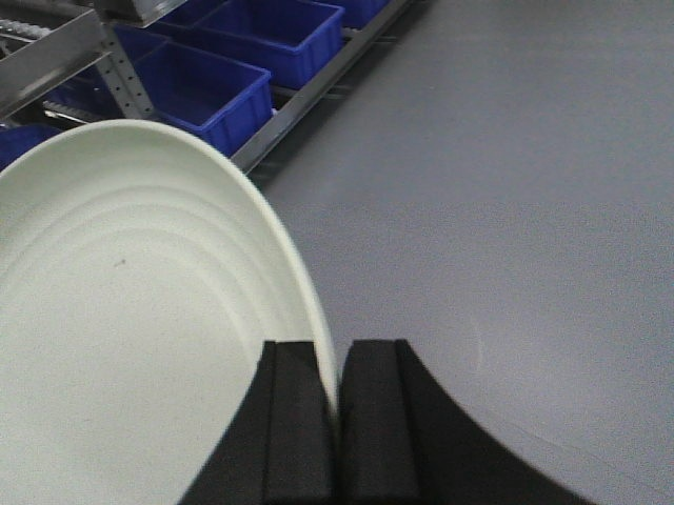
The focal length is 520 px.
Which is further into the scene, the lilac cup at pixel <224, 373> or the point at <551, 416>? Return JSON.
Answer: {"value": null}
